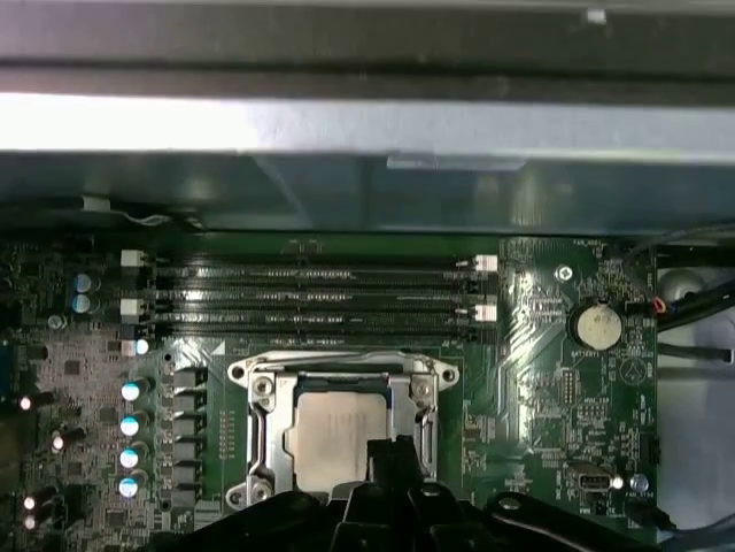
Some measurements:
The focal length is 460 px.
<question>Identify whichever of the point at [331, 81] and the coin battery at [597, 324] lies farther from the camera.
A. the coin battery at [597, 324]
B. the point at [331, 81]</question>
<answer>A</answer>
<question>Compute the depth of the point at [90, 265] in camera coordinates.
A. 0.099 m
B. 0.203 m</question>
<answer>B</answer>
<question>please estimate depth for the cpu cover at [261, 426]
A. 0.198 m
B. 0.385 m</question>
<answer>A</answer>
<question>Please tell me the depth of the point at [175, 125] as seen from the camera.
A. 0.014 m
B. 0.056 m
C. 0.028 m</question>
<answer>B</answer>
